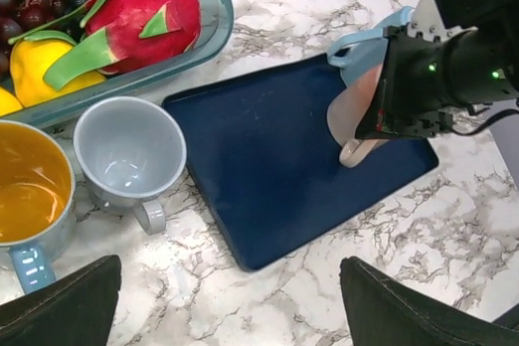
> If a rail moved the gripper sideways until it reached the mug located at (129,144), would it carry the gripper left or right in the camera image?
left
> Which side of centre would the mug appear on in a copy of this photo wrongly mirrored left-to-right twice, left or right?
left
